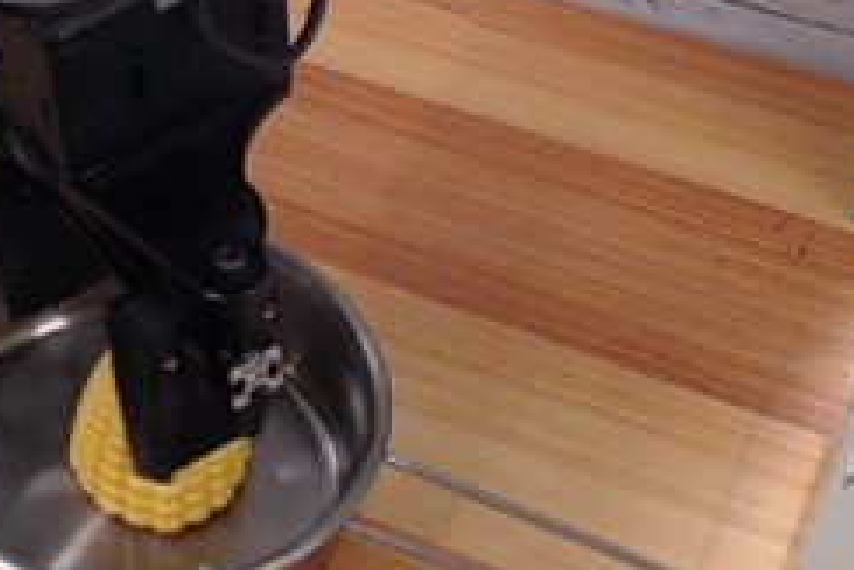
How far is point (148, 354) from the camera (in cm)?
35.8
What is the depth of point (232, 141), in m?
0.366
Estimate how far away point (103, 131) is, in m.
0.357
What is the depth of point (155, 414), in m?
0.370
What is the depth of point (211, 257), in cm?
34.6
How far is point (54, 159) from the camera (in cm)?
36.4
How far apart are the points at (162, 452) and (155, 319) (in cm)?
3.4
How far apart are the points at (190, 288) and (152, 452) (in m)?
0.043
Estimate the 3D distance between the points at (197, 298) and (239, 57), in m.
0.043
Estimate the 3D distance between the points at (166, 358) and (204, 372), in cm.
1.0
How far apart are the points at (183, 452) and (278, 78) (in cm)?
6.9
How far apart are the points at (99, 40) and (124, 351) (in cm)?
5.7
